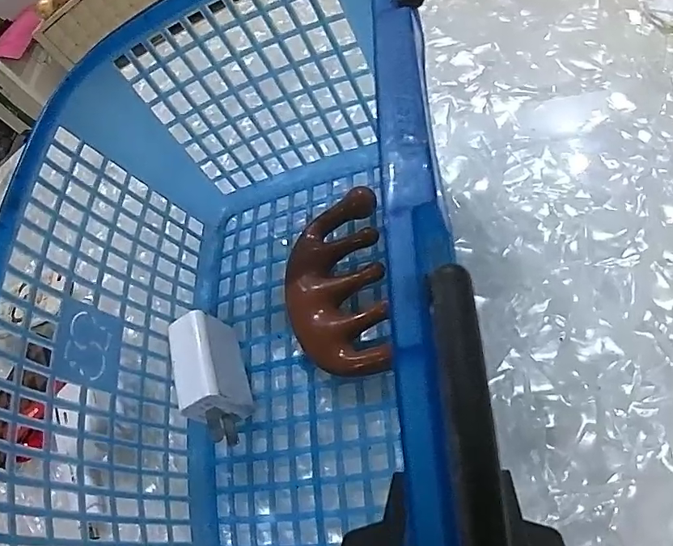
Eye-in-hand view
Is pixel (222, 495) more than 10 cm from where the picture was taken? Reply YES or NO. YES
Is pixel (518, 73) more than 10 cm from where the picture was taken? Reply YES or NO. YES
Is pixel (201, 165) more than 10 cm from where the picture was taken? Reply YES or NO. YES
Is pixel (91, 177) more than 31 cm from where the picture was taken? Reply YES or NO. NO
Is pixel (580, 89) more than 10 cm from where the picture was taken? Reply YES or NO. YES
